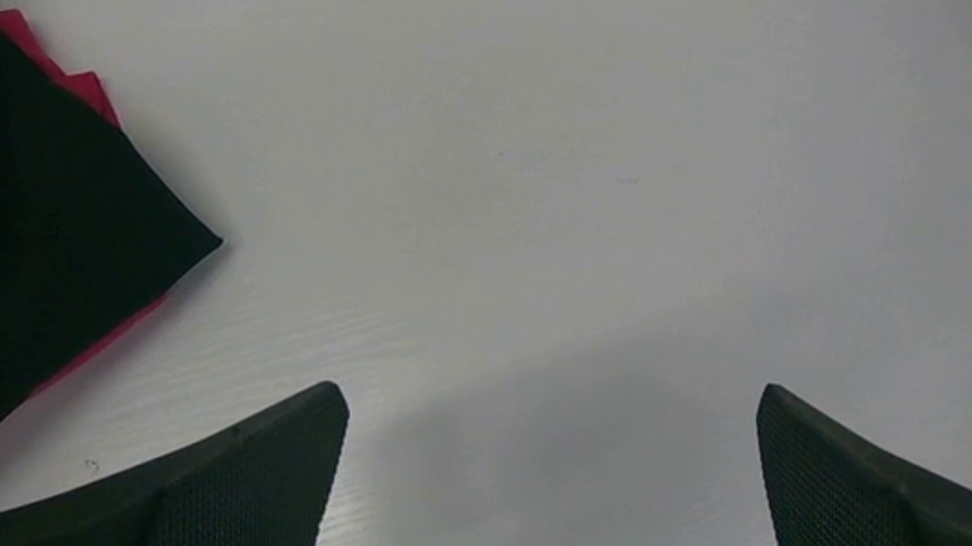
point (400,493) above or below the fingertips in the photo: below
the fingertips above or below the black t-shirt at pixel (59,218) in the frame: below
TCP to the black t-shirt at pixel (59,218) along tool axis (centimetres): 15.3
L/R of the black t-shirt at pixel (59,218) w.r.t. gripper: left
